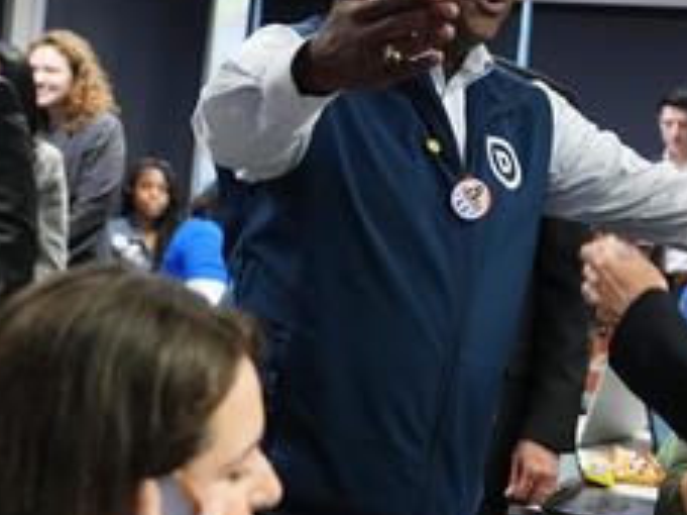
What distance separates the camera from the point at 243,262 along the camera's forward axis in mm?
2210

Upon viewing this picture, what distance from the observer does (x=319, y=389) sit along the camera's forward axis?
2116 mm

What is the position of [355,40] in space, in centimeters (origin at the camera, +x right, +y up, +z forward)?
(1, 24, 180)

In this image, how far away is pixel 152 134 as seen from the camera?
9.91 metres

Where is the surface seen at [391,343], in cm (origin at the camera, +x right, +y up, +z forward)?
(6, -11, 211)

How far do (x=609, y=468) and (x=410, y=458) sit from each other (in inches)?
63.5

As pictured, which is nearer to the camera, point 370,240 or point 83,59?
point 370,240

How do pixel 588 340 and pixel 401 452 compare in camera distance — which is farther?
pixel 588 340

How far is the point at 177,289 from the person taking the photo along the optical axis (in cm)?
123

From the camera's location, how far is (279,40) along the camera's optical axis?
2097mm

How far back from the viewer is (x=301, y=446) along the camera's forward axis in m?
2.12

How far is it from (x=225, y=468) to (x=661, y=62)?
8.42m

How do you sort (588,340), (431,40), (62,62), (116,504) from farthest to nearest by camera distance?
(62,62) → (588,340) → (431,40) → (116,504)

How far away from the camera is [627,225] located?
2.51 meters

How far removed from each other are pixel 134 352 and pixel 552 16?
28.8ft

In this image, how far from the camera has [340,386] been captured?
2.11 meters

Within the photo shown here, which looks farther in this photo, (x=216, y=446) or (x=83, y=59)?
(x=83, y=59)

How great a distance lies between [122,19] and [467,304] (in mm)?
7652

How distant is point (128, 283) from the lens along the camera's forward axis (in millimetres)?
1213

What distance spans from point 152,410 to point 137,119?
8740 millimetres

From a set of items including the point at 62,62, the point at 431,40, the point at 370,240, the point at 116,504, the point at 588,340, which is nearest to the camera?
the point at 116,504

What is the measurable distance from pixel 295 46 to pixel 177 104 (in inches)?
323

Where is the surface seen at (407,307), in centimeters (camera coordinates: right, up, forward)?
(8, -6, 211)
